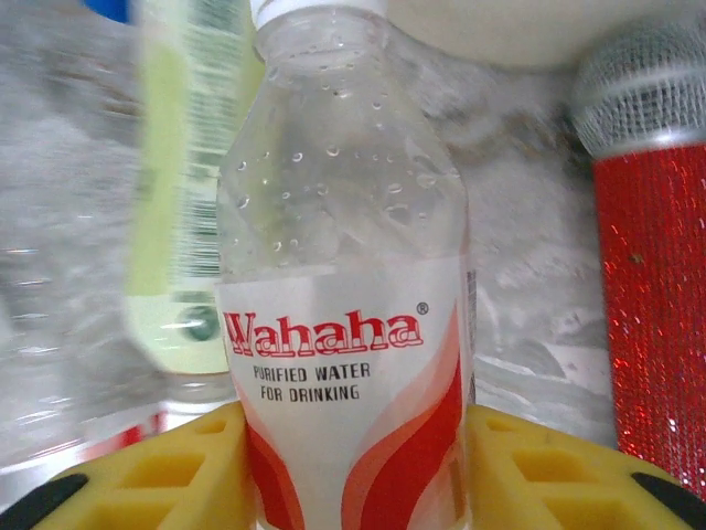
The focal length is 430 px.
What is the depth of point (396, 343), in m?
0.069
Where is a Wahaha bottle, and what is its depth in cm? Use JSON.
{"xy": [344, 292], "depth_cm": 6.7}
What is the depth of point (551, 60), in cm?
19.4
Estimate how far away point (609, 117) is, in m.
0.156
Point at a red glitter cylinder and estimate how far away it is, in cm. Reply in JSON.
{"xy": [651, 193], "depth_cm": 15.0}
